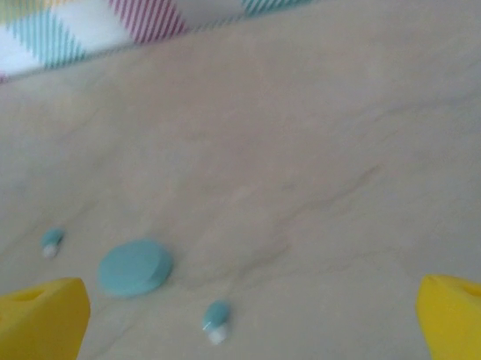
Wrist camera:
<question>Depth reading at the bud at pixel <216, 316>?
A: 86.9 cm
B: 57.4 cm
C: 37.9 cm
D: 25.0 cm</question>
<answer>D: 25.0 cm</answer>
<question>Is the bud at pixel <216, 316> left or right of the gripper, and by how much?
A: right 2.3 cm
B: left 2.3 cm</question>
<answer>B: left 2.3 cm</answer>
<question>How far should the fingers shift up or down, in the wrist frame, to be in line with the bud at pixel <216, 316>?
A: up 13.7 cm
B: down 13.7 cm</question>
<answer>B: down 13.7 cm</answer>
